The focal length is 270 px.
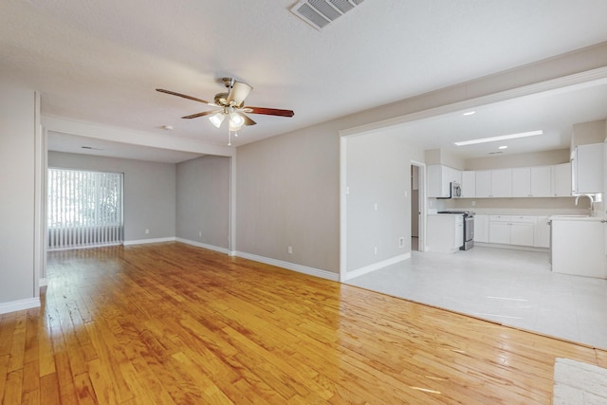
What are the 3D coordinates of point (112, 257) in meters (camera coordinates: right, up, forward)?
(-4.14, -1.19, 5.86)

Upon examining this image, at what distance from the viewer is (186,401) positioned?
1.62 m

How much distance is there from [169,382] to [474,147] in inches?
281

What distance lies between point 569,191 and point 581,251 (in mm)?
2811

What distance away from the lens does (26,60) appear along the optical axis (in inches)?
96.2

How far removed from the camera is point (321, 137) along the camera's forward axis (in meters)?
4.35

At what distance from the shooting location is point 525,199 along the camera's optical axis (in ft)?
23.4

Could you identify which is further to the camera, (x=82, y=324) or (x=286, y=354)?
(x=82, y=324)

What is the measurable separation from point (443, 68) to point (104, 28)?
2.83m

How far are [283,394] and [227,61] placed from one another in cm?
265

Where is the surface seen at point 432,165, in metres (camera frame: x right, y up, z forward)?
(3.14, 0.90, 6.55)

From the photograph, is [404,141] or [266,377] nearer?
[266,377]

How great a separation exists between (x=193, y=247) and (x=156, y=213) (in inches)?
74.8

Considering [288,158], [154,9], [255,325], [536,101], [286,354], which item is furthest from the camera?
[288,158]

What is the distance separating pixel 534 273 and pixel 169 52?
19.5ft

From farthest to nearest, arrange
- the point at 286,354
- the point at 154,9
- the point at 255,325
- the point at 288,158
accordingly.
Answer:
the point at 288,158
the point at 255,325
the point at 286,354
the point at 154,9

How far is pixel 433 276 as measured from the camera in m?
4.34

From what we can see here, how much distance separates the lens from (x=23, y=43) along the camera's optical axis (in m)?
2.17

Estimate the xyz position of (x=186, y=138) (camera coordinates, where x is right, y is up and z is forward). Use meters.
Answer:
(-2.35, 1.27, 5.43)

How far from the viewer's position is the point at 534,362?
2.01 metres

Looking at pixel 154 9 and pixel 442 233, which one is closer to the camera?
pixel 154 9

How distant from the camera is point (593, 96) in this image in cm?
335

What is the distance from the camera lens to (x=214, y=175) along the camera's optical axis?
688 cm
